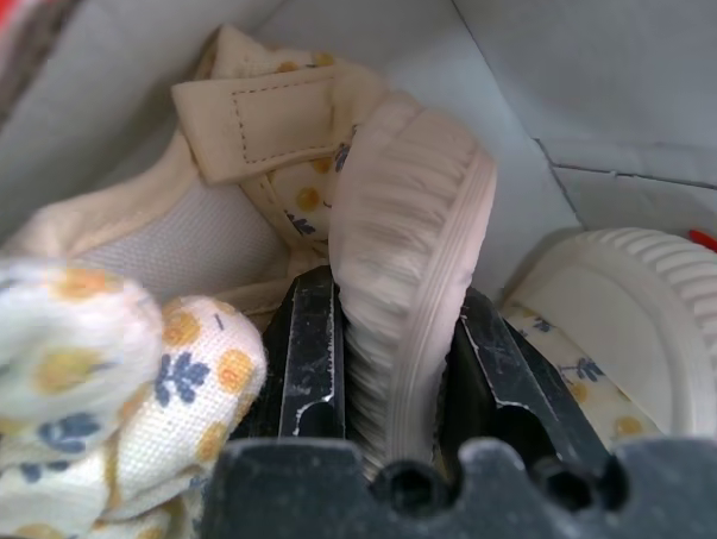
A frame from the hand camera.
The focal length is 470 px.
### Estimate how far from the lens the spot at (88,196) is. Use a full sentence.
In this image, the depth of the spot at (88,196) is roughly 2.8 inches.

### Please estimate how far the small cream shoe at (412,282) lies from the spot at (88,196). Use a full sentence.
The segment joining the small cream shoe at (412,282) and the spot at (88,196) has a length of 2.1 inches.

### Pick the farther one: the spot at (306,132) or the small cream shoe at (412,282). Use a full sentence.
Comparing the small cream shoe at (412,282) and the spot at (306,132), the more distant object is the spot at (306,132).

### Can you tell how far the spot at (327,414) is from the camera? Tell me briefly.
The spot at (327,414) is at a depth of 2.3 inches.

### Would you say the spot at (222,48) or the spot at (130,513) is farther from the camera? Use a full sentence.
For the spot at (222,48) versus the spot at (130,513), the deeper object is the spot at (222,48).

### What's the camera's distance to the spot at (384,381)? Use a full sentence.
The range from the camera to the spot at (384,381) is 2.8 inches.

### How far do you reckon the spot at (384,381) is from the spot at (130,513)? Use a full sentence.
The distance from the spot at (384,381) to the spot at (130,513) is 1.5 inches.

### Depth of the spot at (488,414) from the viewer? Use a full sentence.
The image puts the spot at (488,414) at a depth of 2.4 inches.

